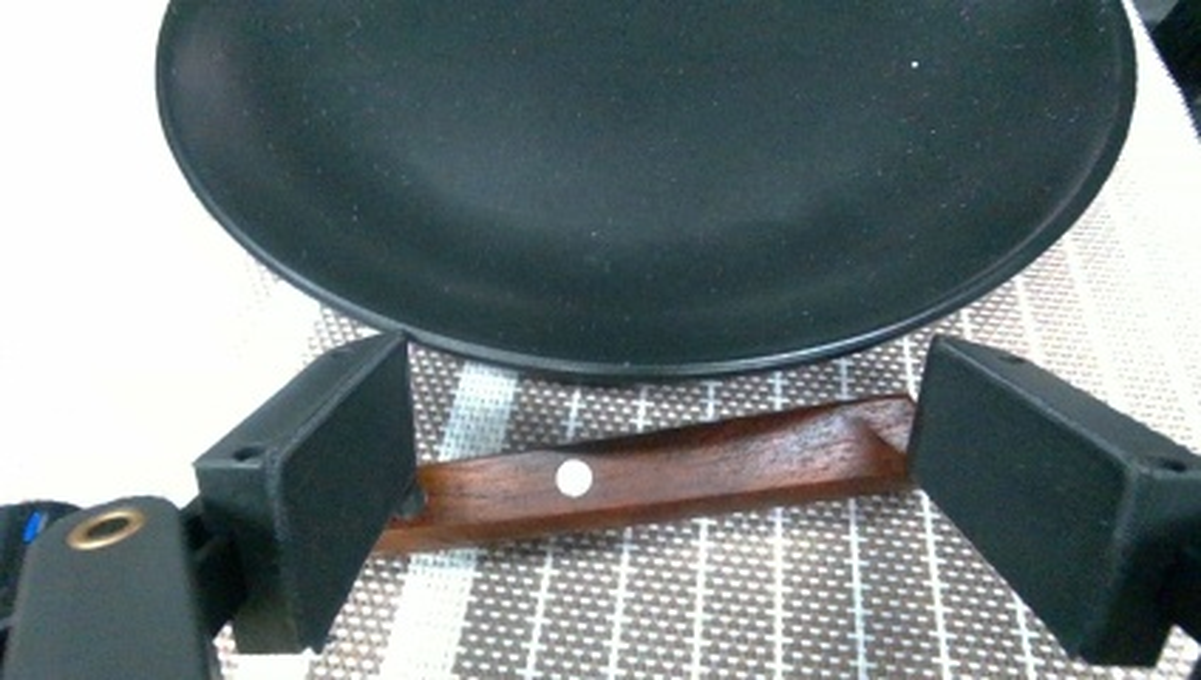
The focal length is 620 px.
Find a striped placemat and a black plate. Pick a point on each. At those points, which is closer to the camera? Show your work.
Striped placemat: at (794, 607), depth ~ 9.9 cm
Black plate: at (638, 171), depth ~ 13.6 cm
Compare the depths: 9.9 < 13.6
Closer: striped placemat
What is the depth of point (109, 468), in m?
0.114
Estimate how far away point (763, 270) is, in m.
0.115
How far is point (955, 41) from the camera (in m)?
0.150
